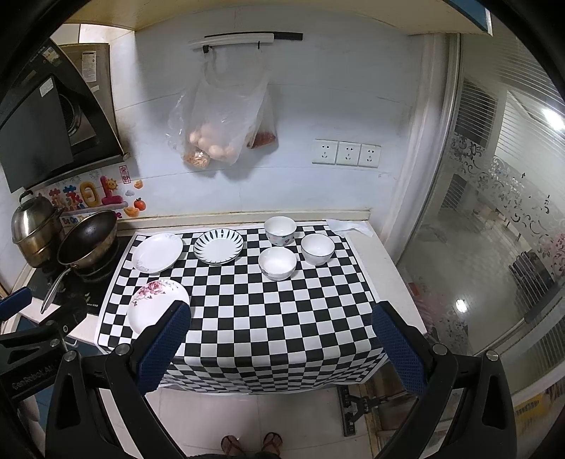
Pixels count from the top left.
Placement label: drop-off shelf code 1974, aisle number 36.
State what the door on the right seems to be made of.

Glass

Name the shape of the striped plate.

Round

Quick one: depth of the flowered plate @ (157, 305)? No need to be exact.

22 inches

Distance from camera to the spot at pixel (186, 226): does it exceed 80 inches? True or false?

False

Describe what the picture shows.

A wide-angle view looks down on a kitchen counter with a black-and-white checkered cover holding plates and bowls, with a stove to the left, a glass door to the right and black robotic gripper parts in the foreground.

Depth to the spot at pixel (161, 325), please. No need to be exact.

3 inches

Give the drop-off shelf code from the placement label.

The drop-off shelf code is 1974.

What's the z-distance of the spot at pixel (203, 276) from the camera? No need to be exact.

26 inches

